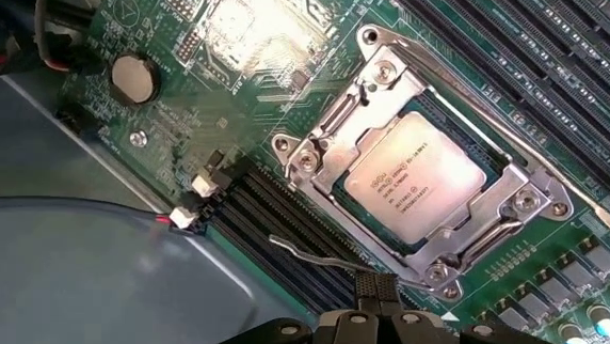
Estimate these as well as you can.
**Question:** Moving the center of a region of interest from the cpu over to the long lever, is the horizontal move to the right or left?
[A] left [B] right
**Answer:** [B] right

**Question:** To approach the cpu from the side away from the long lever, do I come in from the left or right, in the camera view?
[A] right [B] left
**Answer:** [B] left

**Question:** If this photo were flipped horizontally, which side would the motherboard at (212, 142) be on, left or right?
[A] left [B] right
**Answer:** [B] right

